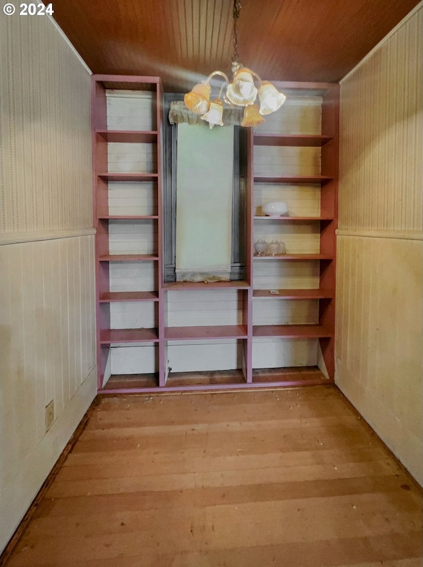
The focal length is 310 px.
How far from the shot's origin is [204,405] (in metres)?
2.38

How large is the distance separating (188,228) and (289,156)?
1112 millimetres

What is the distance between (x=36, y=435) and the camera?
155cm

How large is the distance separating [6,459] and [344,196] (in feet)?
8.61

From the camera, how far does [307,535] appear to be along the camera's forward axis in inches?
53.5

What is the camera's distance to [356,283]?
7.47 feet

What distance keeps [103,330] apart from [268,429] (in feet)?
4.93

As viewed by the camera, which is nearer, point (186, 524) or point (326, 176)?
point (186, 524)

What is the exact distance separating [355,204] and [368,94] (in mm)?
713

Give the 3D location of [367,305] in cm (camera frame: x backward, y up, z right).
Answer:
(-213, -15, 106)

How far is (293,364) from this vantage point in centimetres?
294

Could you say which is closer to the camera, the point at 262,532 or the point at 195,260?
the point at 262,532

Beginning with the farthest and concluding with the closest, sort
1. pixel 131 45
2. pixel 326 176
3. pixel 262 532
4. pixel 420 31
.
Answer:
pixel 326 176 → pixel 131 45 → pixel 420 31 → pixel 262 532

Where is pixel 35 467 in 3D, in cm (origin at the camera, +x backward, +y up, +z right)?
(-153, -90, -86)

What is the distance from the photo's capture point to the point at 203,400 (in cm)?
245

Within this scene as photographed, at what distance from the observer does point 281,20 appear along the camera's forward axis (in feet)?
5.75

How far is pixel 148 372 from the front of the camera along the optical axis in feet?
9.32

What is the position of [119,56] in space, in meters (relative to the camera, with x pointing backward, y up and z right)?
(-2.12, 1.53, -0.62)

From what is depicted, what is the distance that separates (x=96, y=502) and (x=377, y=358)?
1792 millimetres

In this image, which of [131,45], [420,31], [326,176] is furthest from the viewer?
[326,176]

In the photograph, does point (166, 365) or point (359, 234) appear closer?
point (359, 234)

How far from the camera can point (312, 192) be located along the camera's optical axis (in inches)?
112

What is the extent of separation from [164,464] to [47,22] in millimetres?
2486
